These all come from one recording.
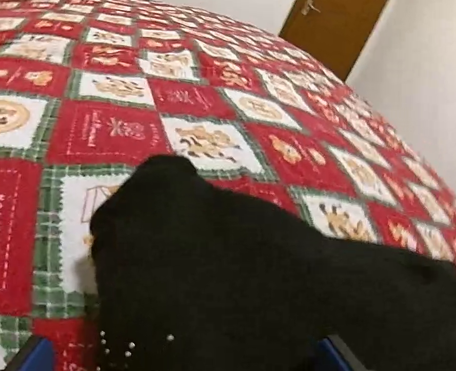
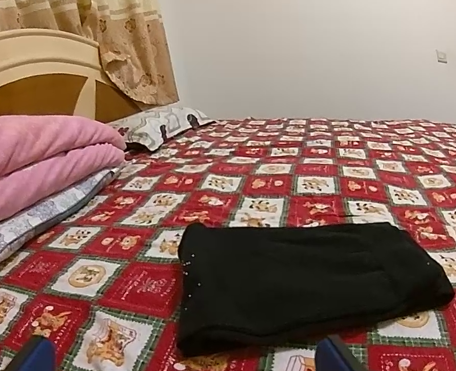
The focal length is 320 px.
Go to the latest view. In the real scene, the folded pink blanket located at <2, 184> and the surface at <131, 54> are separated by 1.255 m, point to point.
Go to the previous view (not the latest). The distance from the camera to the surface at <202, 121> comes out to 0.288 m.
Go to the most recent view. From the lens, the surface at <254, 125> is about 1.375 m away.
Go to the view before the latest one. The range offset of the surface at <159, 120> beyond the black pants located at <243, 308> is 0.156 m.
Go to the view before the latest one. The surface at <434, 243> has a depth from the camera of 0.324 m.
